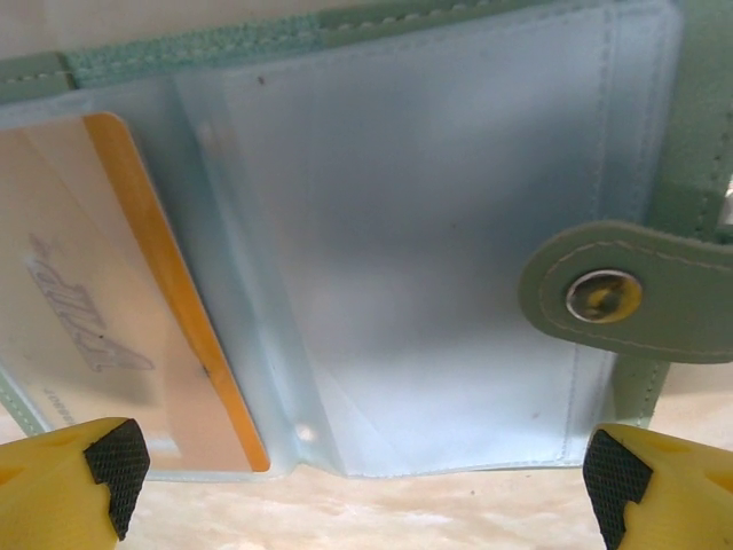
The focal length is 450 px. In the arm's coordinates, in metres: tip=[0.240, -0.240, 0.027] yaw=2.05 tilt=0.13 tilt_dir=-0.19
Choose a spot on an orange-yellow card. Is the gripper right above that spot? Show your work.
Orange-yellow card: pixel (108, 335)
Spot straight below the gripper: (367, 392)
Offset right in the picture ~ -0.058 m
Offset up in the picture ~ 0.014 m
Picture right, in the arm's axes = (cos(yaw), sin(yaw)) = (cos(2.05), sin(2.05)) = (-0.461, 0.887)
Picture up, in the arm's axes = (-sin(yaw), cos(yaw)) = (-0.887, -0.461)
Move = offset right * picture right + offset up * picture up = -0.058 * (-0.461, 0.887) + 0.014 * (-0.887, -0.461) = (0.014, -0.058) m
Goal = tip + move = (0.240, -0.240) + (0.014, -0.058) = (0.254, -0.298) m
Length of the move = sqrt(0.014**2 + (-0.058)**2) = 0.060 m
Lined up (within 0.02 m)? 0.060 >= 0.02, so no
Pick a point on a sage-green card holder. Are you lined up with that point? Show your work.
Sage-green card holder: pixel (441, 209)
Spot straight below the gripper: (367, 392)
Offset right in the picture ~ 0.013 m
Offset up in the picture ~ 0.046 m
Picture right, in the arm's axes = (cos(yaw), sin(yaw)) = (cos(2.05), sin(2.05)) = (-0.461, 0.887)
Picture up, in the arm's axes = (-sin(yaw), cos(yaw)) = (-0.887, -0.461)
Move = offset right * picture right + offset up * picture up = 0.013 * (-0.461, 0.887) + 0.046 * (-0.887, -0.461) = (-0.047, -0.010) m
Goal = tip + move = (0.240, -0.240) + (-0.047, -0.010) = (0.193, -0.250) m
Length of the move = sqrt((-0.047)**2 + (-0.010)**2) = 0.048 m
Lined up (within 0.02 m)? 0.048 >= 0.02, so no
